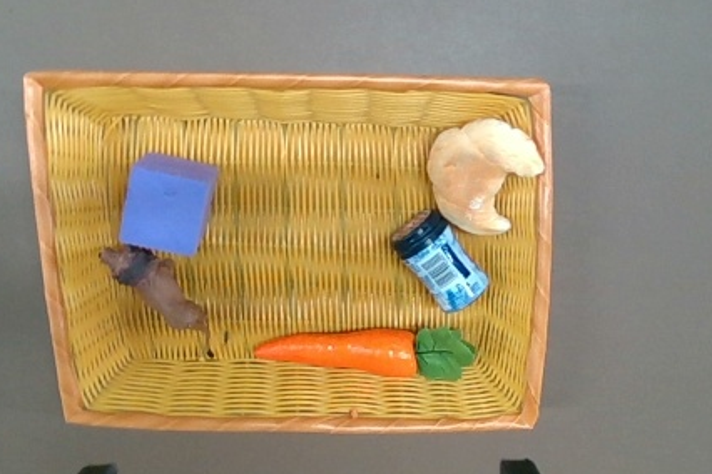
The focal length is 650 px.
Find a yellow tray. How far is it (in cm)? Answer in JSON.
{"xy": [52, 236], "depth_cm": 49.6}
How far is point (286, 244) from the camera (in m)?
0.563
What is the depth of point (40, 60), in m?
0.535
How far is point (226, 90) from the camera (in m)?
0.480
